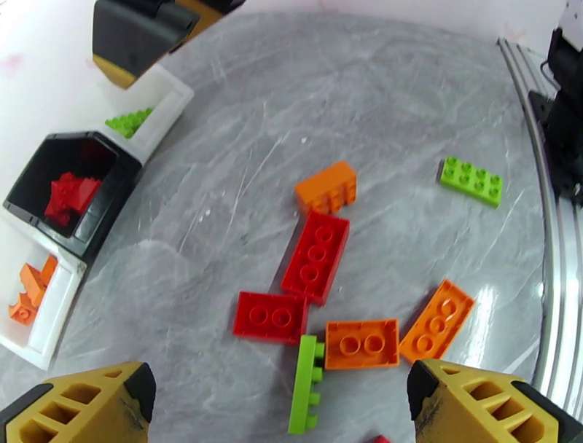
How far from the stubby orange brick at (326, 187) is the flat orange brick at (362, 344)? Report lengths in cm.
12 cm.
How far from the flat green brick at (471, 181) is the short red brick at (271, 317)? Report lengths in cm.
21 cm.
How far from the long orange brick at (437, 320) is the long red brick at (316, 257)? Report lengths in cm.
10 cm.
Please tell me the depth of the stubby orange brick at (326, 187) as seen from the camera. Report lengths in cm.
23 cm.
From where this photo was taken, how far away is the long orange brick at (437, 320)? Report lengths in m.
0.19 m.
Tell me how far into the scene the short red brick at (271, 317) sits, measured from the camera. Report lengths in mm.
202 mm.
